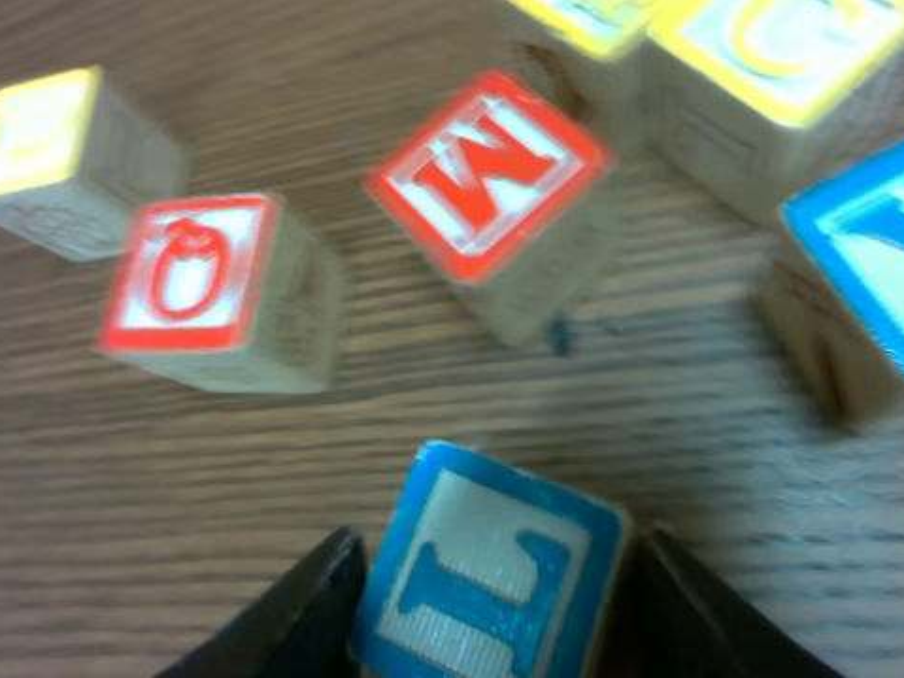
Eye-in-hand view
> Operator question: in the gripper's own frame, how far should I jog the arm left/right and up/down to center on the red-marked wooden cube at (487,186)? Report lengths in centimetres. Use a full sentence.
To line the gripper up with the red-marked wooden cube at (487,186) in its own frame, it should move 0.1 centimetres left and 5.3 centimetres up.
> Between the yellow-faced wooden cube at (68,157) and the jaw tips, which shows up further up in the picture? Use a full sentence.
In the picture, the yellow-faced wooden cube at (68,157) appears further up.
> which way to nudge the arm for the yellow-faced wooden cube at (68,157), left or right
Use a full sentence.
In this image, the yellow-faced wooden cube at (68,157) sits on the gripper's left.
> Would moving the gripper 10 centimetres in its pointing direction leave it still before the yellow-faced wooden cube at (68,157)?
nope
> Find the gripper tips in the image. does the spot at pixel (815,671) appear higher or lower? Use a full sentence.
In the image, the spot at pixel (815,671) appears lower than the gripper tips.
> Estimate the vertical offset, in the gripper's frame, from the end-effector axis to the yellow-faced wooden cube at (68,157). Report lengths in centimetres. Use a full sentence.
The up/down move of the end effector in its own frame that lines it up with the yellow-faced wooden cube at (68,157) is 5.2 centimetres up.
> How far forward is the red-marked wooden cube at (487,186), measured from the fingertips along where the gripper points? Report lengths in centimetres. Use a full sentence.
The approach depth from the fingertips to the red-marked wooden cube at (487,186) is about 2.4 centimetres.
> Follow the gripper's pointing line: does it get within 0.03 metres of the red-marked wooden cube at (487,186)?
nope
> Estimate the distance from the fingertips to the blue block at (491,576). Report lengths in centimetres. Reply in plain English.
Straight-line range from the fingertips to the blue block at (491,576): 1.8 centimetres.
